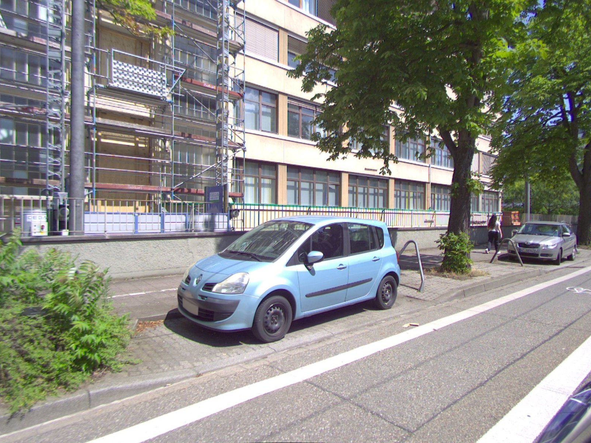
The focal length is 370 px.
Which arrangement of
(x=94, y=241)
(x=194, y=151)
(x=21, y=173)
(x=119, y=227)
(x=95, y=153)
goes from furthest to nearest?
(x=194, y=151)
(x=95, y=153)
(x=21, y=173)
(x=119, y=227)
(x=94, y=241)

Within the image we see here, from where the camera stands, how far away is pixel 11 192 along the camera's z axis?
1116 centimetres

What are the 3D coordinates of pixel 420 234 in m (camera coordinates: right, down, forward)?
(5.34, 0.55, 15.82)

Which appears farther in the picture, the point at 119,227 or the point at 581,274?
the point at 581,274

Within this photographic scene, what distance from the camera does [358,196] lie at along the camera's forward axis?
27533mm

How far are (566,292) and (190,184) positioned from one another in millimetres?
12726

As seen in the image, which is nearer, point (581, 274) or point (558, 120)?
point (581, 274)

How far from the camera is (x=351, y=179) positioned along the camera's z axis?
1085 inches

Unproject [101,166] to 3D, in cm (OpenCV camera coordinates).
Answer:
(-696, -189, 1295)

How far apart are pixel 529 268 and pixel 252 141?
14.9 metres

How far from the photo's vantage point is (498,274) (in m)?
9.39

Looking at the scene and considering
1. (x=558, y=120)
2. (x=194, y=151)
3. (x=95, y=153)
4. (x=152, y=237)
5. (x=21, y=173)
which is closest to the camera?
(x=152, y=237)

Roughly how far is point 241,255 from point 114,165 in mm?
10348

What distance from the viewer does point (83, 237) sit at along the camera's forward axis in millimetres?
7255

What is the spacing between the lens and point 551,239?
13076 mm

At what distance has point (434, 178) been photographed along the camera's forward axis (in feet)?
113

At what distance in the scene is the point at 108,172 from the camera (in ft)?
41.3

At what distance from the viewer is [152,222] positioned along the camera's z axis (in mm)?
10056

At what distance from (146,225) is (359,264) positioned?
16.6 feet

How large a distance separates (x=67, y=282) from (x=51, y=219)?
2.38m

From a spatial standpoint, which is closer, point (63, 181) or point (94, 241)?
point (94, 241)

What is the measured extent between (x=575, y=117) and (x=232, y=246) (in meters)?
19.6

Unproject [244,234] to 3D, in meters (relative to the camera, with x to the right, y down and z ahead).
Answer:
(-0.85, 0.21, 6.06)
